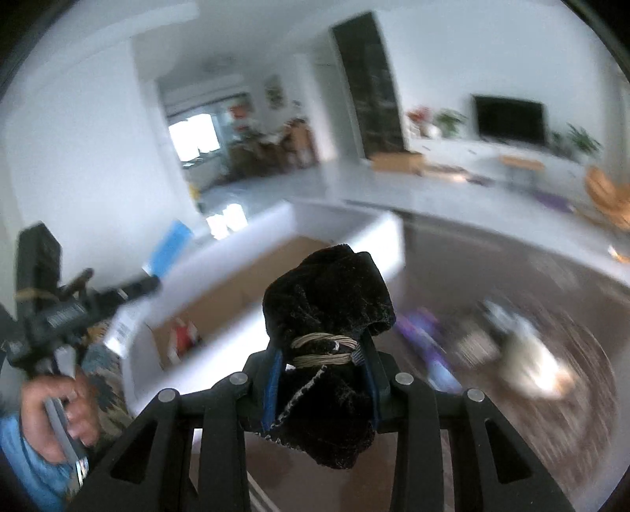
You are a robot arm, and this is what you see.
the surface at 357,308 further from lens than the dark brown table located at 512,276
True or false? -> false
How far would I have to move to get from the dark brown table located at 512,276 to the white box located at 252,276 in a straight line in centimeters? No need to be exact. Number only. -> 54
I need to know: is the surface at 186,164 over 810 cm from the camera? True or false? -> false
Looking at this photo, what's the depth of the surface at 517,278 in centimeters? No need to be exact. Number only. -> 34
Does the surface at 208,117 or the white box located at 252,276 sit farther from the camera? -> surface at 208,117
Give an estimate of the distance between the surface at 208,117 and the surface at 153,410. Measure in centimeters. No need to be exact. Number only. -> 506
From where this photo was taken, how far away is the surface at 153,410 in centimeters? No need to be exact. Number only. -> 5
